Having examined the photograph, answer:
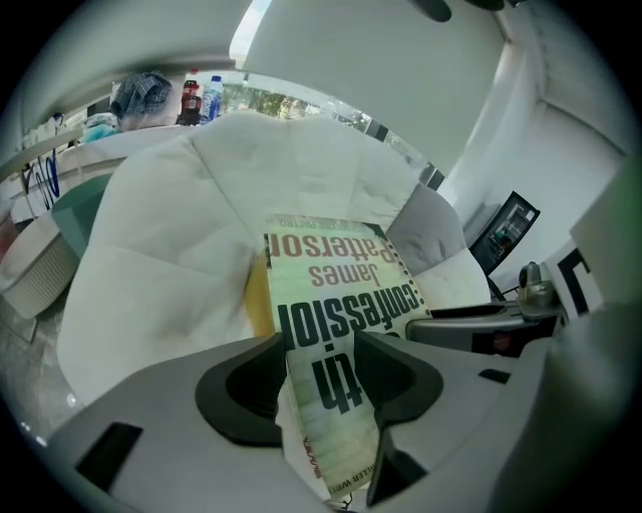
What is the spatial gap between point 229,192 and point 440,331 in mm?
358

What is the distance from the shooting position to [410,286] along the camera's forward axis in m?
0.168

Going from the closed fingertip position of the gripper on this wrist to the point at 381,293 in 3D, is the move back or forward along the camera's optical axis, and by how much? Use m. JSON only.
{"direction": "forward", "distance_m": 0.038}

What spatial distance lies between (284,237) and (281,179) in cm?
25.1

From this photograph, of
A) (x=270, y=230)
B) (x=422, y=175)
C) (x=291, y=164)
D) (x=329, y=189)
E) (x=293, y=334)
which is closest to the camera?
(x=293, y=334)

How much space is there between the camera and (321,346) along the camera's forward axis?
0.331 ft

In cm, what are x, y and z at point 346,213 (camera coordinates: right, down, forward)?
(7.9, -12.6, 42.8)

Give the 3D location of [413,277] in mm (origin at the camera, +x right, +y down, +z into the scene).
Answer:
(278, 59, 402)

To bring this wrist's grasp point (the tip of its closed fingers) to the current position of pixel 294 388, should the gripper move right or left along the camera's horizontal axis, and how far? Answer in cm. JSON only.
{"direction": "left", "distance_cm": 2.7}

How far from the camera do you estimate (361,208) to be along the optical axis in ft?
1.400

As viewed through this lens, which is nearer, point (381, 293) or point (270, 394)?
point (270, 394)

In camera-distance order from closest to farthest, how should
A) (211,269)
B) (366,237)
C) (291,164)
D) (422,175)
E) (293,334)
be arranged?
(293,334) < (211,269) < (366,237) < (291,164) < (422,175)

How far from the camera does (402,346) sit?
0.063m

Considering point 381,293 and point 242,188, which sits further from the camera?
point 242,188

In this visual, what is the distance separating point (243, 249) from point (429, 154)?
4.687 feet

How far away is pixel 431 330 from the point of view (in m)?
0.107

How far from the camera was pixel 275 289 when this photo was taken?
11.5 cm

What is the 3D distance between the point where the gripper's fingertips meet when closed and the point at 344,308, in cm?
1.9

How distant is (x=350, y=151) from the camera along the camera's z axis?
391 mm

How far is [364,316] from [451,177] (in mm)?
1721

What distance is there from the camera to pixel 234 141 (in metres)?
0.234

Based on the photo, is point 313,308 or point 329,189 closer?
point 313,308

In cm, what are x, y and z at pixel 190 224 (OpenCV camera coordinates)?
(-15.7, -3.9, 15.0)

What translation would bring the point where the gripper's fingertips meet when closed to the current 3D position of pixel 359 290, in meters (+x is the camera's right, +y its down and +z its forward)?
(0.031, -0.021, 0.032)

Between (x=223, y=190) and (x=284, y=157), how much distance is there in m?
0.163

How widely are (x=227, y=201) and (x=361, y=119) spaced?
102.8cm

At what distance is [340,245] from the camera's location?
17.1cm
